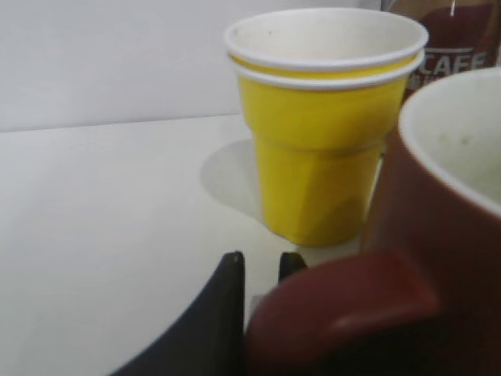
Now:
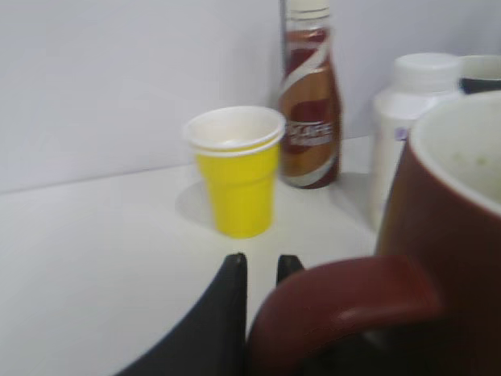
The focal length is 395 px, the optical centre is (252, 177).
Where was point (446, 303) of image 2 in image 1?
on the gripper
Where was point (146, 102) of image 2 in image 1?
[162, 8]
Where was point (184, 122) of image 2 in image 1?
[220, 46]
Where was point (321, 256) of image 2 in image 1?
hidden
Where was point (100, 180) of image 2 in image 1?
[89, 127]
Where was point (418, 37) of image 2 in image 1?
out of view
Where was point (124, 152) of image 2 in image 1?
[126, 87]
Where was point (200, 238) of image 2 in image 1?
[238, 241]
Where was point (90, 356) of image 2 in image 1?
out of view
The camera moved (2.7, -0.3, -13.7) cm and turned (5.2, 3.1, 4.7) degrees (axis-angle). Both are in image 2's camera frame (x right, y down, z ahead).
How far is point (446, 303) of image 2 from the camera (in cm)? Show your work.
In image 1: it moves with the camera, so can't triangulate
Estimated depth: about 7.4 cm
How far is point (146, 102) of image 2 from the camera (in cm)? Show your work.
In image 1: (162, 8)
Lens distortion: small
Without the rotation = (162, 8) rotated by (-5.2, -3.1, -4.7) degrees = (131, 55)
Disparity in y = 55 - 102 = -47 px
Pixels from centre = 55 - 177 = -122 px
Depth = (focal length * move down - pixels from centre * move ahead) / disparity = (395 * (-0.3) - (-122) * (-13.7)) / (-47) = (-118.5 - 1671.4) / (-47) = -1789.9 / (-47) = 38.1 cm
